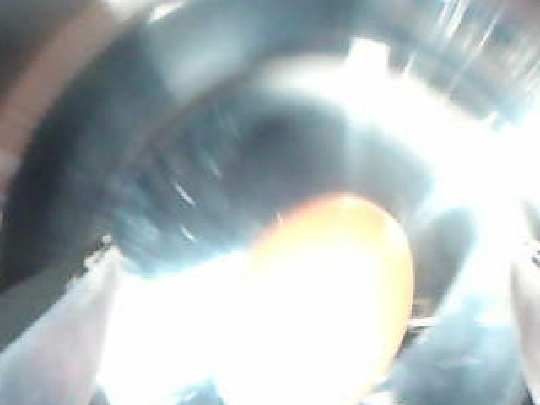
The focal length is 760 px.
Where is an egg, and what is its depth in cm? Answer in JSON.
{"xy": [296, 380], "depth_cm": 22.3}
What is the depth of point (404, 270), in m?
0.24
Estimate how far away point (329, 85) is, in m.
0.25
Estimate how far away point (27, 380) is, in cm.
8.3
